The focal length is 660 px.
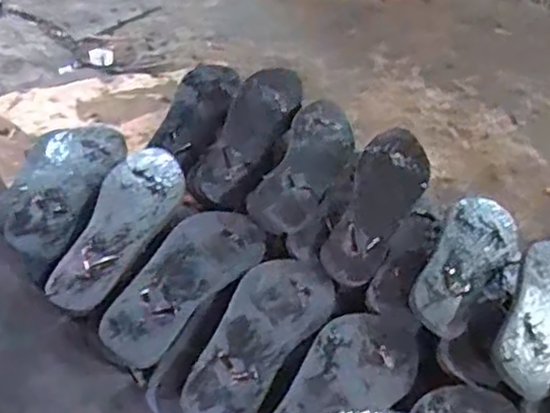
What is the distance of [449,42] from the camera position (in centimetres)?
154.9

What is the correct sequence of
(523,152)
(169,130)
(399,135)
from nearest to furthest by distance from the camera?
(399,135) < (169,130) < (523,152)

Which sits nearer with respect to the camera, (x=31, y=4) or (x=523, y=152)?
(x=523, y=152)

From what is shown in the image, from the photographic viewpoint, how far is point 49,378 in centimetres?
67.8

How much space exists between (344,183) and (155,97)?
1.456ft

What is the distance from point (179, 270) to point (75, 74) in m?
0.582

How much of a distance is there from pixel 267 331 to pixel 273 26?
0.917 m

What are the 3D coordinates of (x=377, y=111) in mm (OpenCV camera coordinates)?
(195, -181, 1267)

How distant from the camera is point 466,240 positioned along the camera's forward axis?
2.561 ft

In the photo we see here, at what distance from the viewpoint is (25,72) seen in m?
1.162

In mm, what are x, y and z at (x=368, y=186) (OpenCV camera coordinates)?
(118, -25, 839)

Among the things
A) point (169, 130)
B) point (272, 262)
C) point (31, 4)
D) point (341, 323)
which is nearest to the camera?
point (341, 323)

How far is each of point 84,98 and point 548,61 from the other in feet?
3.529

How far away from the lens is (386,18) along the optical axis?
153.3 centimetres

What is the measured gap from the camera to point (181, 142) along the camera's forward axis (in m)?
0.954

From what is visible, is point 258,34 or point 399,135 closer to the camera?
point 399,135

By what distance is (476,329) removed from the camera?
0.726 metres

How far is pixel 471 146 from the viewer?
1219mm

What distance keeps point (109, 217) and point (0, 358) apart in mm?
199

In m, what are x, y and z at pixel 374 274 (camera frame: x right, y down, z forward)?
(0.115, 0.078, 0.772)

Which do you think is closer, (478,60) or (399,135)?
(399,135)

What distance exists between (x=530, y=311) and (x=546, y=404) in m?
0.092

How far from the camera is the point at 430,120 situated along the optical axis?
4.086 ft
